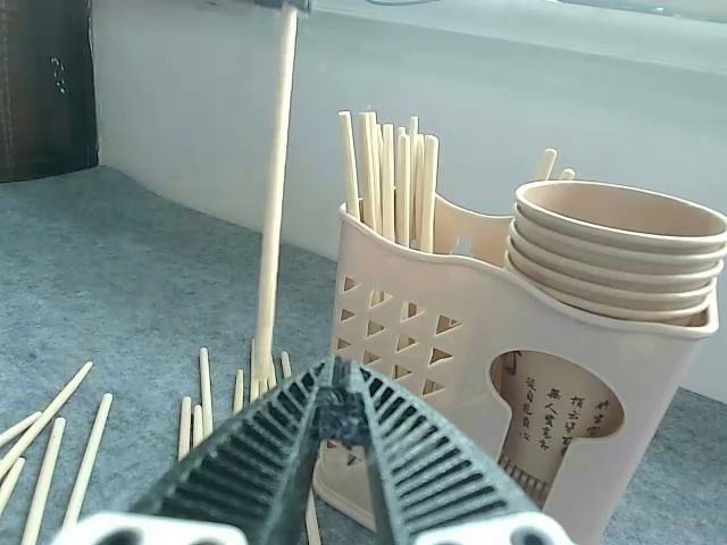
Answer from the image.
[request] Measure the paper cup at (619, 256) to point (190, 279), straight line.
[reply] 39.2 cm
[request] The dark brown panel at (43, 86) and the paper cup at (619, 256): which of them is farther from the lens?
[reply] the dark brown panel
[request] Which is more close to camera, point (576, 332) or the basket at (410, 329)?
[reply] point (576, 332)
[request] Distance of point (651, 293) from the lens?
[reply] 16.7 cm
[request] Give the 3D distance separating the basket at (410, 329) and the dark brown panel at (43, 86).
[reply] 62.9 cm
